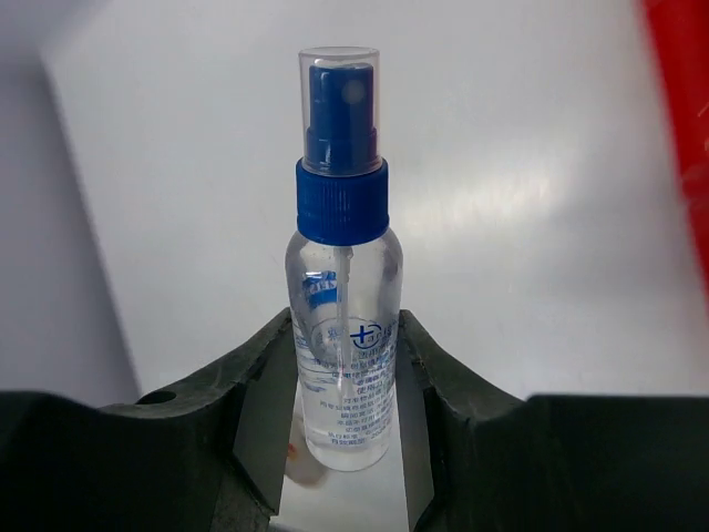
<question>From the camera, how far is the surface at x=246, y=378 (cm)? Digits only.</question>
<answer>8.6</answer>
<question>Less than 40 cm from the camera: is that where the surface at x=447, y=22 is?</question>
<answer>yes</answer>
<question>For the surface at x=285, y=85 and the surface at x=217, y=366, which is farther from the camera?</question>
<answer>surface at x=285, y=85</answer>
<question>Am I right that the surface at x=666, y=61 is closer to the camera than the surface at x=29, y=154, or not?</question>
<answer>yes</answer>
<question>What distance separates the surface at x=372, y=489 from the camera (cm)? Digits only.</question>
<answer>42.1</answer>
